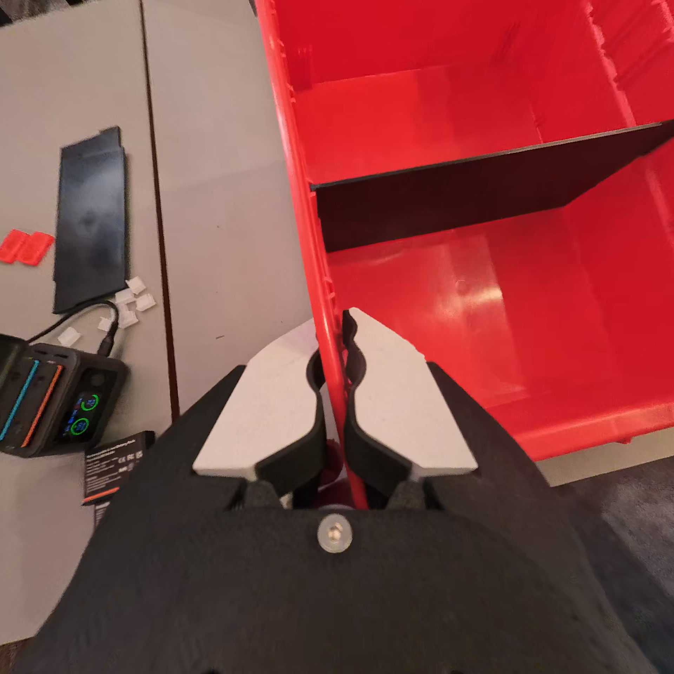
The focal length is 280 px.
In this photo, of the pale grey tabletop @ <226, 189> and the glossy red plastic bin @ <419, 109>, the one closer to the camera is the glossy red plastic bin.
The depth of the flat black divider @ <474, 193> is 0.16 m.
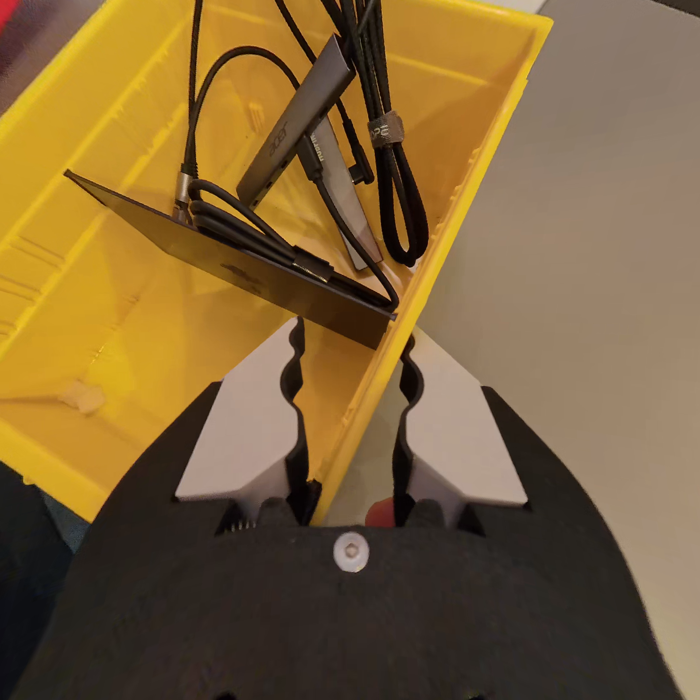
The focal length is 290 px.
In this photo, of the slim grey metal hub @ <299, 125> and the yellow plastic bin @ <367, 397>, the one closer to the camera is the yellow plastic bin.
The depth of the surface at <429, 69> is 0.15 m.
